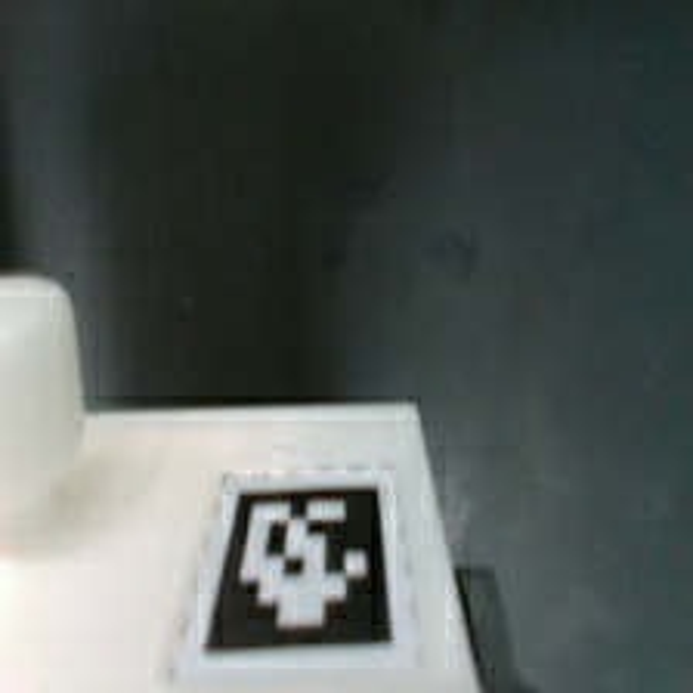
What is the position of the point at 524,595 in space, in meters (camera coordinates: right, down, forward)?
(0.053, 0.044, 0.151)

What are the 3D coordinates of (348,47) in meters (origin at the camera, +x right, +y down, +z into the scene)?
(-0.001, -0.042, 0.123)

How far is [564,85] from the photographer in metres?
0.125

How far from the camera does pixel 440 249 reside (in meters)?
0.132

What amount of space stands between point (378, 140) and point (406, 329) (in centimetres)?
3.0

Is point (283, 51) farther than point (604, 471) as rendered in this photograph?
No

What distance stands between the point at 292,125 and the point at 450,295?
0.162 ft

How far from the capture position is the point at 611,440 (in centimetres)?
14.2

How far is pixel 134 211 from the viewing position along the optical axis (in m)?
0.130

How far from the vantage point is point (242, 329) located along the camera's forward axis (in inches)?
5.34

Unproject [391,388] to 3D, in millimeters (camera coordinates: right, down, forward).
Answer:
(11, 8, 139)

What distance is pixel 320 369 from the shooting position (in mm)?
138

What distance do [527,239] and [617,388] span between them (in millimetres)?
37

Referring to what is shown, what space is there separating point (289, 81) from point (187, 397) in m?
0.057

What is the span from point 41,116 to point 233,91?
0.163ft

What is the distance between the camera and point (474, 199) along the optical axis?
0.426 ft

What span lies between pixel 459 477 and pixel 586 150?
61mm

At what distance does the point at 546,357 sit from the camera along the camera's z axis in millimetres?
137

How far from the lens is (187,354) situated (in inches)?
5.39
